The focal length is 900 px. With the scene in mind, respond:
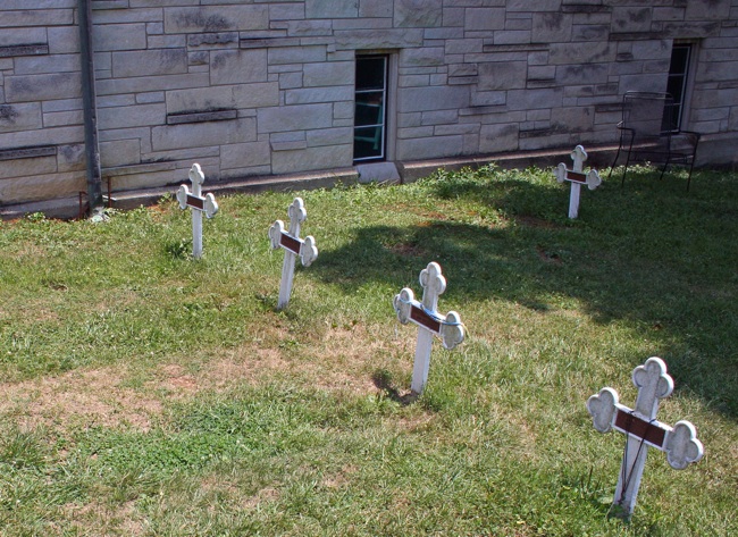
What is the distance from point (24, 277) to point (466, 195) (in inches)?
182

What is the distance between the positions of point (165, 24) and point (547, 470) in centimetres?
569

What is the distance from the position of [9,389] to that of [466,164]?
647 cm

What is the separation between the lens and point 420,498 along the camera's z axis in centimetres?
393

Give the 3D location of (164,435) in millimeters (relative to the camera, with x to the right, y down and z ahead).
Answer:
(-998, 812, 4367)

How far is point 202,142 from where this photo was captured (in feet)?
28.2

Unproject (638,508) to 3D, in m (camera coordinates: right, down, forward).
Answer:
(1.19, 1.05, 3.95)

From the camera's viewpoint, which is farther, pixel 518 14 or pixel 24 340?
pixel 518 14

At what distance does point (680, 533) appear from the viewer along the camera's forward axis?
3809 millimetres

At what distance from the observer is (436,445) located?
14.4ft

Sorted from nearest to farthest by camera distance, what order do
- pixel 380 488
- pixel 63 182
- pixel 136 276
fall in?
1. pixel 380 488
2. pixel 136 276
3. pixel 63 182

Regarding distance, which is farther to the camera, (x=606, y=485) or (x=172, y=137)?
(x=172, y=137)

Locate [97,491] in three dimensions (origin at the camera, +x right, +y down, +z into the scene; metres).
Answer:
(-1.18, 0.96, 3.89)

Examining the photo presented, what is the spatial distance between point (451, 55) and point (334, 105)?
1506 millimetres

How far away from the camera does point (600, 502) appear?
12.9 ft

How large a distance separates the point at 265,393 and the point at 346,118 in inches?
199

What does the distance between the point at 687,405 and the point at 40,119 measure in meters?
5.76

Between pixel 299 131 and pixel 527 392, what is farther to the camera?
pixel 299 131

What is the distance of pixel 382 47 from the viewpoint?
30.6 ft

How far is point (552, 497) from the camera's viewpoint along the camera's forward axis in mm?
3965

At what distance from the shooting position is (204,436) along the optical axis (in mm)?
4379

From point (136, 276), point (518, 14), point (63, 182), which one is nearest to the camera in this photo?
point (136, 276)

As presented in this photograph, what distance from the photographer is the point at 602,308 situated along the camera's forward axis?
6445mm
